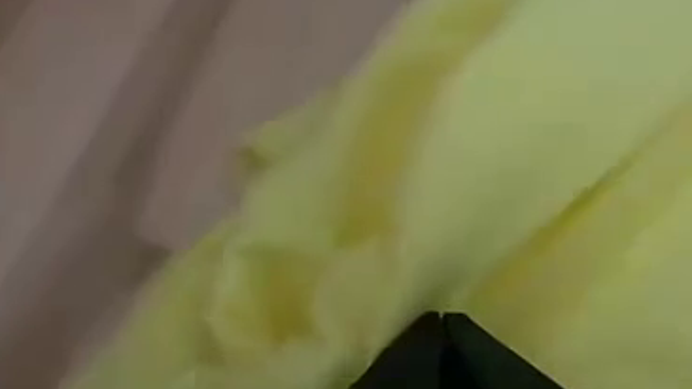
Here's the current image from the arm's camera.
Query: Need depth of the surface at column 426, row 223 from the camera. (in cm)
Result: About 12.1 cm.
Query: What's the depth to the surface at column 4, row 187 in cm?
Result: About 13.8 cm.
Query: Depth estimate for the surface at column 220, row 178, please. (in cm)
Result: About 14.5 cm.
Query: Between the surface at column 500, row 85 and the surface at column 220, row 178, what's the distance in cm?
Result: About 6.7 cm.
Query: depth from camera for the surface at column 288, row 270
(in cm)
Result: About 12.6 cm.
